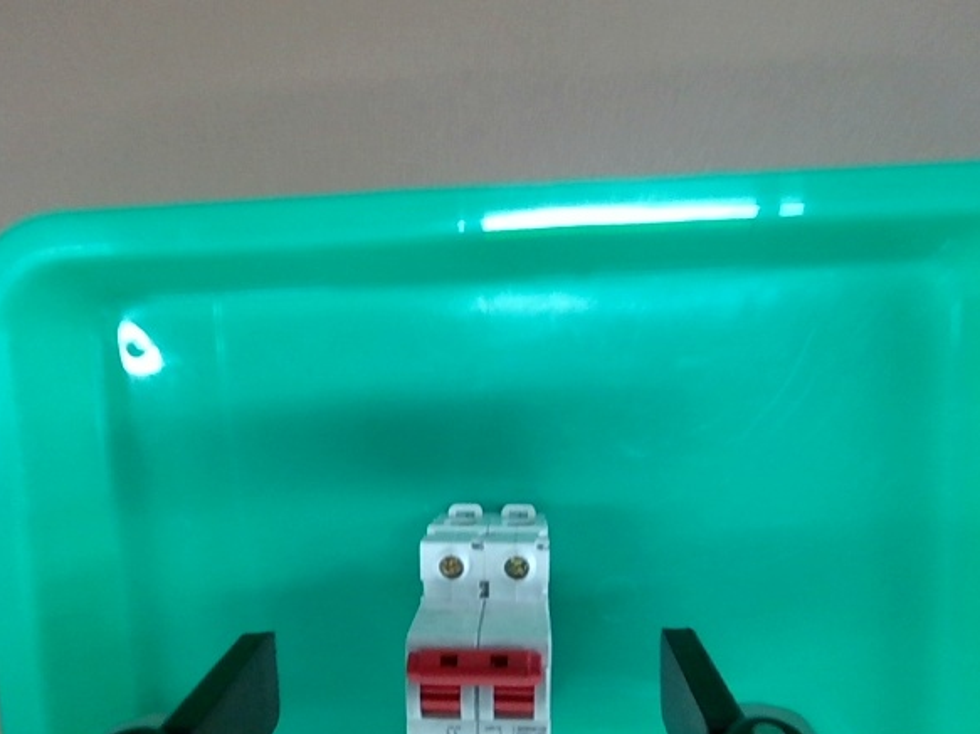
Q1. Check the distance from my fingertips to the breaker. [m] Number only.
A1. 0.003

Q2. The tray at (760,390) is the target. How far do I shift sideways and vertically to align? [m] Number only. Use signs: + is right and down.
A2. [+0.093, -0.059]

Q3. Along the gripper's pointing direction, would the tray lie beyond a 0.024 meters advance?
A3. Yes

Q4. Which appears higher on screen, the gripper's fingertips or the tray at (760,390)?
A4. The tray at (760,390)

